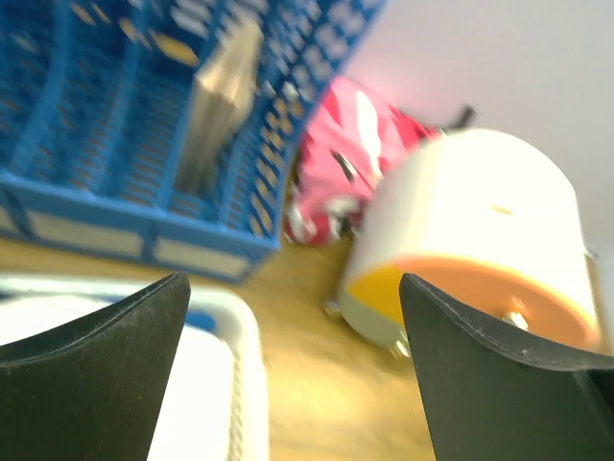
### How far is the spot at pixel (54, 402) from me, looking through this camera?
7.2 centimeters

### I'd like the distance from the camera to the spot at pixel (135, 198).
42.3 centimeters

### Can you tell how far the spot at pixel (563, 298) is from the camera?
30.2 centimeters

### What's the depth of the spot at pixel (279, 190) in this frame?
36.7 centimeters

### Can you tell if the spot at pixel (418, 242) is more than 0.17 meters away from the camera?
yep

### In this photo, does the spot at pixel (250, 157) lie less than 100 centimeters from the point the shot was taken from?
yep

